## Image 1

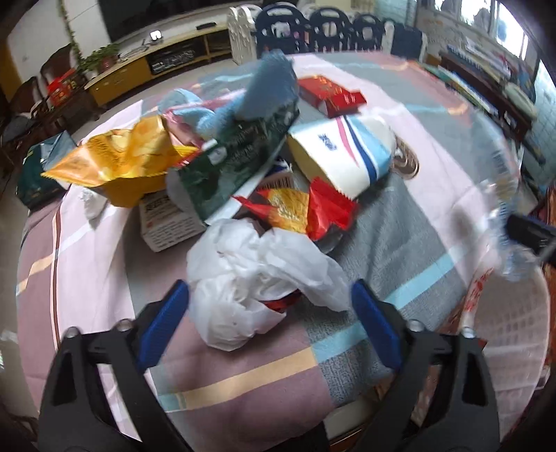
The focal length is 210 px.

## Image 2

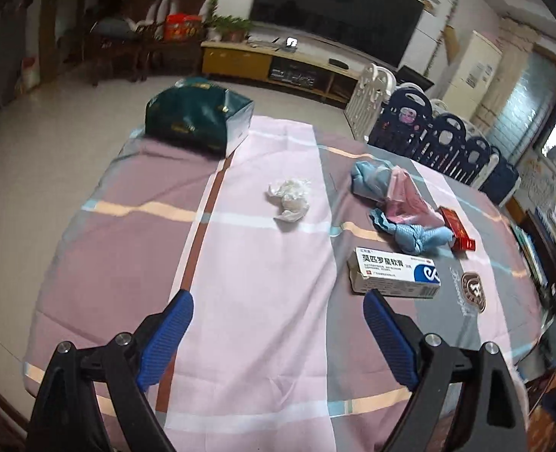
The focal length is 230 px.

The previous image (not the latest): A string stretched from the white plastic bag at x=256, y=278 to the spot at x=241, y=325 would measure 2.5 cm.
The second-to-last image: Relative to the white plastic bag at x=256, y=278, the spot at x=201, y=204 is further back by 3.8 cm.
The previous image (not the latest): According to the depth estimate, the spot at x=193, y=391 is 10.7 cm from the camera.
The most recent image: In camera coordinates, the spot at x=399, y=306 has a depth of 23.7 cm.
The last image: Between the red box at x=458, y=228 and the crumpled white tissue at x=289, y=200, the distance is 34.1 cm.
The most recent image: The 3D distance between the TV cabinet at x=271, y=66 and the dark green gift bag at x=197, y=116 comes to 197.2 cm.
